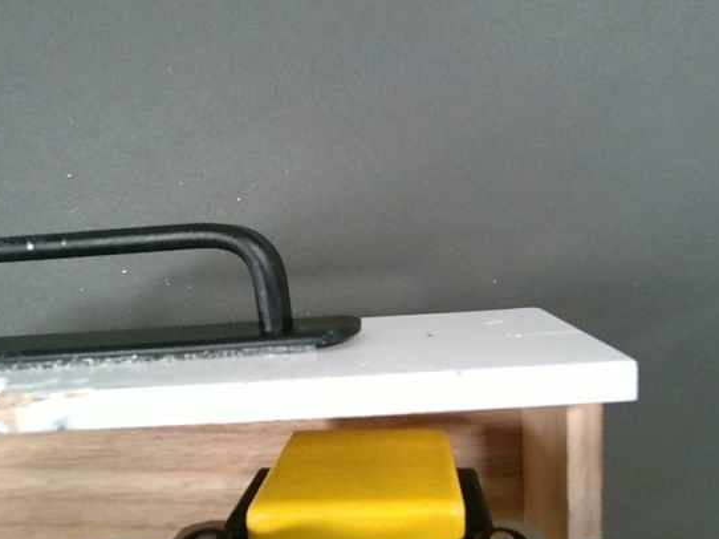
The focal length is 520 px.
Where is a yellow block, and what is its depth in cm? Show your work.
Location: (357, 514)
Endpoints: (248, 533), (463, 533)
Apparent size = 463 − 248 = 215 px
True size ≈ 4.7 cm
Distance from the camera = focal length × true size ÷ apparent size = 520 × 4.7 ÷ 215 = 11.4 cm
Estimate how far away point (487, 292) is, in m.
0.289
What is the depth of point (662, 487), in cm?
31.4
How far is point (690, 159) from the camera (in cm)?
27.8
